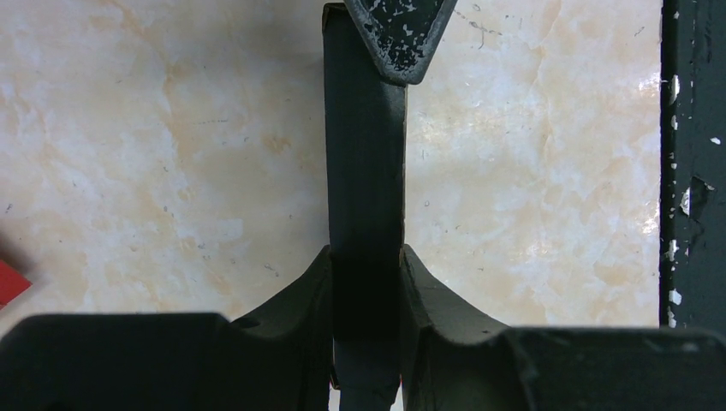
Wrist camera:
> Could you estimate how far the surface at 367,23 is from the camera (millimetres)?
About 98 millimetres
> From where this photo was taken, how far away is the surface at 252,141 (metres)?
About 0.196 metres
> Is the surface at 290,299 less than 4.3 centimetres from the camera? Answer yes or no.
No
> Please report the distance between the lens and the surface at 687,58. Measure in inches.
About 7.5 inches
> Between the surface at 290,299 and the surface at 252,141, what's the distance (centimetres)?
About 12.7 centimetres
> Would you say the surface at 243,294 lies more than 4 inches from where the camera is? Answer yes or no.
Yes
